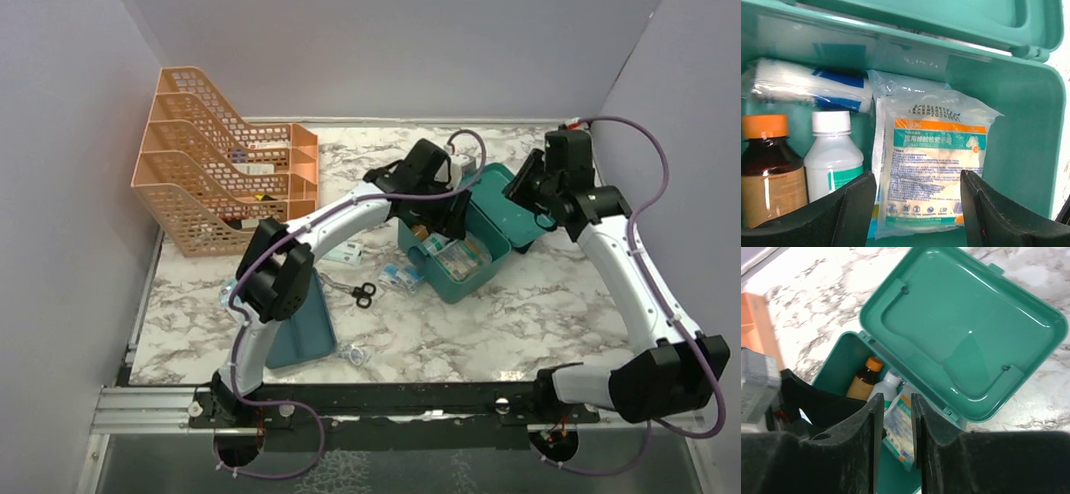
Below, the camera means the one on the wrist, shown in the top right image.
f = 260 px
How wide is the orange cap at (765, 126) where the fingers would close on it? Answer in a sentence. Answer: I'd estimate 0.016 m.
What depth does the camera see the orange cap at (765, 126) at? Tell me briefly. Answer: Around 0.178 m.
